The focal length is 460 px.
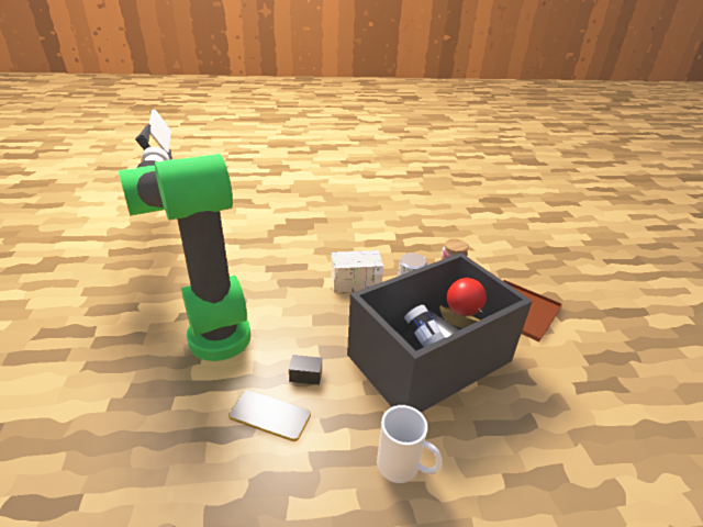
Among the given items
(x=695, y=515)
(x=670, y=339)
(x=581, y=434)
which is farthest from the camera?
(x=670, y=339)

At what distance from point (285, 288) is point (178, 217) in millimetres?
428

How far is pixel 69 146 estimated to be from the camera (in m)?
1.90

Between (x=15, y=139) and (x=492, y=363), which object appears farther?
(x=15, y=139)

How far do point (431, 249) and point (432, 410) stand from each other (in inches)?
22.75

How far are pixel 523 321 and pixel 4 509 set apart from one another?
946mm

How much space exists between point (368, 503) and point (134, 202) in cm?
75.4

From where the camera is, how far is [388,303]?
97.2cm

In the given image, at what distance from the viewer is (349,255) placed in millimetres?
1184

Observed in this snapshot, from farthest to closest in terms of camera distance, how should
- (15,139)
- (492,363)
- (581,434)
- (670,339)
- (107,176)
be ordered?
(15,139), (107,176), (670,339), (492,363), (581,434)

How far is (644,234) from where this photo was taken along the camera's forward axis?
4.907 ft

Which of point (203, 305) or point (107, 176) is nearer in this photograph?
point (203, 305)

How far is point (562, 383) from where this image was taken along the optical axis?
37.95 inches

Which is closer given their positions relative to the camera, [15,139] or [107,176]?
[107,176]

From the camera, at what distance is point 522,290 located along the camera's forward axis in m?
1.22

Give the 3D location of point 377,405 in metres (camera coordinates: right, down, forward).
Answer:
(0.050, 0.276, 0.899)

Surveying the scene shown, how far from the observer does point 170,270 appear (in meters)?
1.23

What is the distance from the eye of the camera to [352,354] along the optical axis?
3.221 ft

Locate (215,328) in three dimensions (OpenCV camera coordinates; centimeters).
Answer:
(-28.0, 13.5, 95.4)

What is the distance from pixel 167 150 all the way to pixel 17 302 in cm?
52.1

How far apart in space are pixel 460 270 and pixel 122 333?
2.530ft

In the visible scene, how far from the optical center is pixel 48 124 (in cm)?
209.6

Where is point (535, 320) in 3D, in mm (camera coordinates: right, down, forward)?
(446, 137, 1122)
